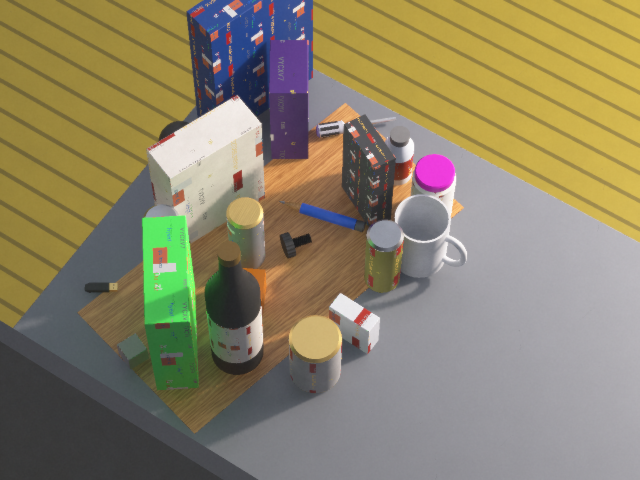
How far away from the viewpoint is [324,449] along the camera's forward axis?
7.784 feet

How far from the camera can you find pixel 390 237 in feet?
7.829

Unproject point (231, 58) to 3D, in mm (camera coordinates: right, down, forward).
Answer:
(-130, -266, 2464)

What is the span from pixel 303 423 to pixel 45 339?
400mm

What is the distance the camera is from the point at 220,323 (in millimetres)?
2291

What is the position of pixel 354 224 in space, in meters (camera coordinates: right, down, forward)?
(0.052, -0.023, 2.533)

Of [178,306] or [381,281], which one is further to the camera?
[381,281]

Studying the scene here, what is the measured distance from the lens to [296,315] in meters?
2.475

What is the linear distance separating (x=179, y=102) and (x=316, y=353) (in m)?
1.207

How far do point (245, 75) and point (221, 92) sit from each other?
4.6 cm

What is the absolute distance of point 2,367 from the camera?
1.901 meters

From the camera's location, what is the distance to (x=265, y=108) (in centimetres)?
264.7

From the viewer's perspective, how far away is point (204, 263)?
2.517 m

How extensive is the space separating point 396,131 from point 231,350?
1.386ft

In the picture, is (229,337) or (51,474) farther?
(229,337)

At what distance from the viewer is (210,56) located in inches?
95.62

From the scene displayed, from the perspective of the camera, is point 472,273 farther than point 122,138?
No
